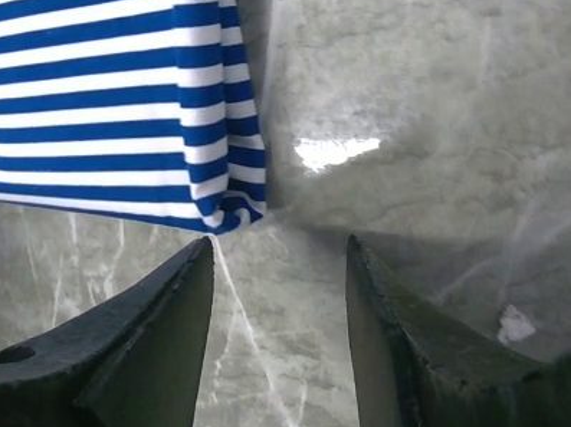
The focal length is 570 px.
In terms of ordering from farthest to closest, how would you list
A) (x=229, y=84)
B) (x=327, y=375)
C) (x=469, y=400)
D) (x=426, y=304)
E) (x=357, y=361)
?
1. (x=327, y=375)
2. (x=229, y=84)
3. (x=357, y=361)
4. (x=426, y=304)
5. (x=469, y=400)

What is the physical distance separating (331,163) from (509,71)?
0.050 meters

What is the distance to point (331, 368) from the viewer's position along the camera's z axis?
0.172 m

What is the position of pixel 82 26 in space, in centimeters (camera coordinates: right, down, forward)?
(-5.9, -5.4, 16.2)

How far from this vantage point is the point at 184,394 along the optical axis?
0.388ft

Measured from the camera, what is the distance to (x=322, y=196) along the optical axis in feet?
0.497

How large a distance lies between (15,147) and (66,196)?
0.029 m

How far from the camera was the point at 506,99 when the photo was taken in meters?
0.115

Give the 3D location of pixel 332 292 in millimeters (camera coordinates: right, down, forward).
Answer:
(13, 22, 161)

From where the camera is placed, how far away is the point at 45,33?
172 mm

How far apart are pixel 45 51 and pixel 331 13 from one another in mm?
96

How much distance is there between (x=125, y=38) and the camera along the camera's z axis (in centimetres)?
15.5

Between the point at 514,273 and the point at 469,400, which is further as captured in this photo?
the point at 514,273

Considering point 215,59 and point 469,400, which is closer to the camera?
point 469,400

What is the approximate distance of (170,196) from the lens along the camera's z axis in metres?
0.165

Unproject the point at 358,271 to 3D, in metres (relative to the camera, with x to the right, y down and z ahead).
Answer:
(0.016, 0.012, 0.124)

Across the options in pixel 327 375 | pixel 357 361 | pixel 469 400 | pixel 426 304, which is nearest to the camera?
pixel 469 400

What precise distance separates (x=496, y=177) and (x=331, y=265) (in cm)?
5.4

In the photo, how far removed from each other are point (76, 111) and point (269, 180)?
0.066 m

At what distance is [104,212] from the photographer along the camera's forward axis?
18.5cm

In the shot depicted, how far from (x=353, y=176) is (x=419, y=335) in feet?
0.211

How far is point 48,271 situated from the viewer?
0.253 metres

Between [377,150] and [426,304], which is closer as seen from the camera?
[426,304]
